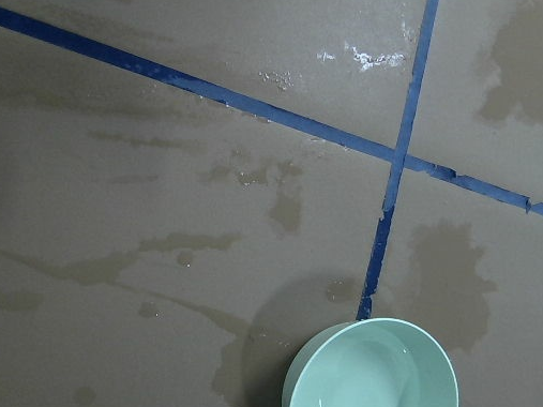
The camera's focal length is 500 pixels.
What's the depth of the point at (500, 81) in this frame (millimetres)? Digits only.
392
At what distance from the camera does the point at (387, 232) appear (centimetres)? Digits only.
35.4
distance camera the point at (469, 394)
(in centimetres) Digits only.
37.1
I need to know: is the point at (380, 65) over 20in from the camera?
nope
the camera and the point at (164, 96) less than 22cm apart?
nope
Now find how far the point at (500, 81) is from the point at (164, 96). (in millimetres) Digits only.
261
